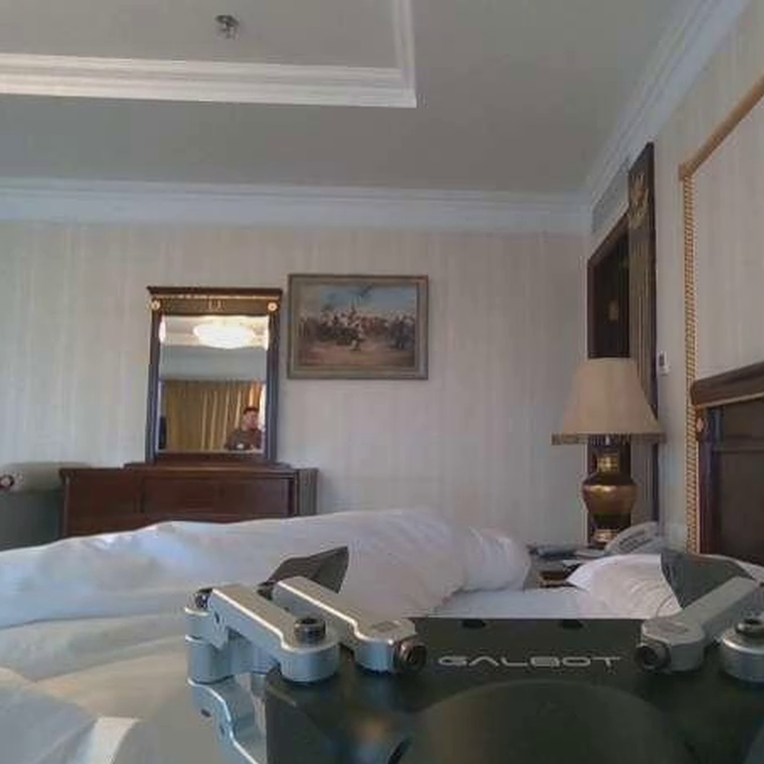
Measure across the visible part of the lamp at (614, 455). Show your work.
Physical span ≈ 54.5 cm
Edge pixels: (581, 364), (632, 505)
Apparent span = √((632 - 581)² + (505 - 364)²) = 150 px
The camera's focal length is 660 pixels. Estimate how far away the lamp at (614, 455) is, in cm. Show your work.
Distance from the camera = focal length · physical span / apparent span = 660 · 54.5 / 150 = 239.8 cm
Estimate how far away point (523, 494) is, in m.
3.563
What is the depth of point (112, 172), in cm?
338.9
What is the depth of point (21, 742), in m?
0.365
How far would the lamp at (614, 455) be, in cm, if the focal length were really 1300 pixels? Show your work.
Distance from the camera = focal length · physical span / apparent span = 1300 · 54.5 / 150 = 472.3 cm
